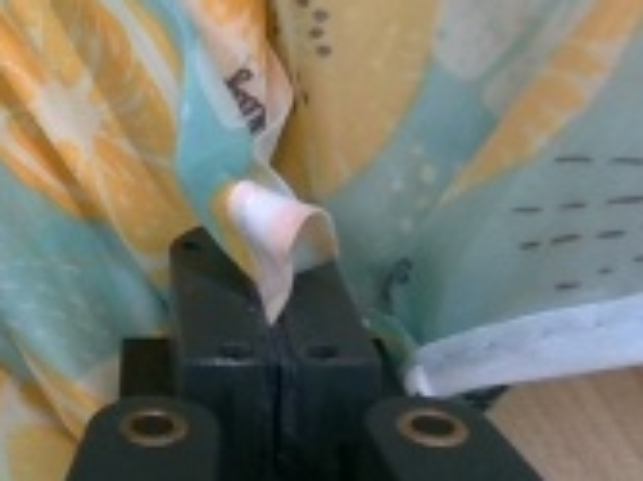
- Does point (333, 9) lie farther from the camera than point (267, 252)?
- yes
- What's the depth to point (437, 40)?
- 11.9 cm
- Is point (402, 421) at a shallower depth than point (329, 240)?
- yes
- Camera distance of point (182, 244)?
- 9.4 cm
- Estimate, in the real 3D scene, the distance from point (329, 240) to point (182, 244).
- 1.6 cm
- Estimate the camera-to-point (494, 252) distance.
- 10.3 cm
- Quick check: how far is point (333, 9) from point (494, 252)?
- 4.2 cm
